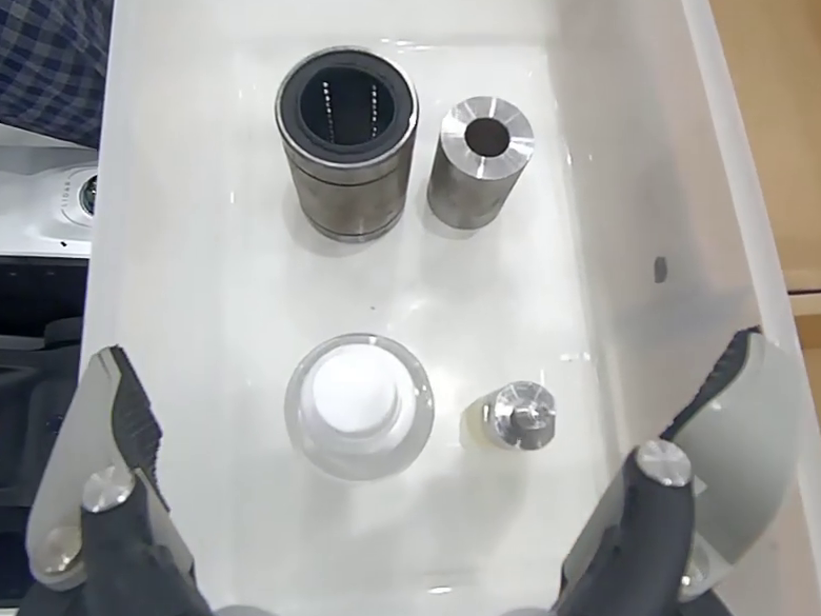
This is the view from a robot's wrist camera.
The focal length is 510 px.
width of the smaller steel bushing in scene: 0.035 m
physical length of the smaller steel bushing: 0.060 m
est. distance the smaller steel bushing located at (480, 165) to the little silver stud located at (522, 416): 0.098 m
